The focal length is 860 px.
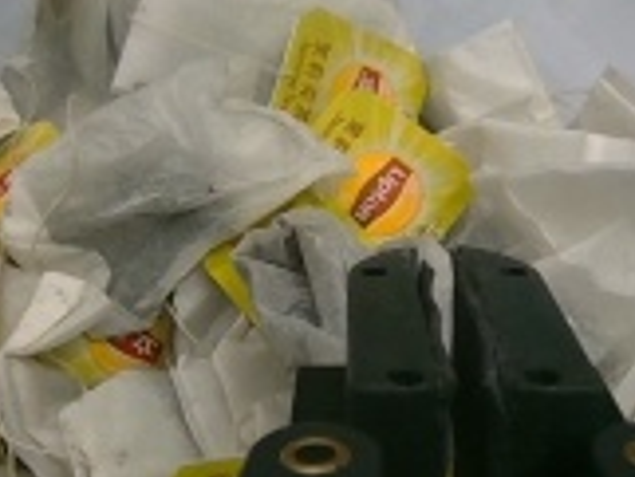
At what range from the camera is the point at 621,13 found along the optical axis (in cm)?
25.8

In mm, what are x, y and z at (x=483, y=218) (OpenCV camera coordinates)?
(29, -3, 147)

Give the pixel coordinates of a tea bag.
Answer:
[313,273]

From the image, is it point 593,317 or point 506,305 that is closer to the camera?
point 506,305

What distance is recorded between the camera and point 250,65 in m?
0.155

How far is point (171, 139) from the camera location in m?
0.139

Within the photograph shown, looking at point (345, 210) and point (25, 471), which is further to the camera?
point (345, 210)

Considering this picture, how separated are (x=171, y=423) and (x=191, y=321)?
0.064 feet

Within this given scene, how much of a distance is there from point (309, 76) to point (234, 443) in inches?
2.91

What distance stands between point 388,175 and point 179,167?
0.037 m

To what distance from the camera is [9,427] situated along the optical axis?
0.126m

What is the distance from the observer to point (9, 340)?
129 mm

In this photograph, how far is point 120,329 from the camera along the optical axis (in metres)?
0.147

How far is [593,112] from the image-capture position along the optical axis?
15.1 cm

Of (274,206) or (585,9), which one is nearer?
(274,206)

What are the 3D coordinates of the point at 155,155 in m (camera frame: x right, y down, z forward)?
(-0.026, -0.013, 0.139)

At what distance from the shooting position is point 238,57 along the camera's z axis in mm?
156

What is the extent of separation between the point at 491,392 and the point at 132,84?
0.097m
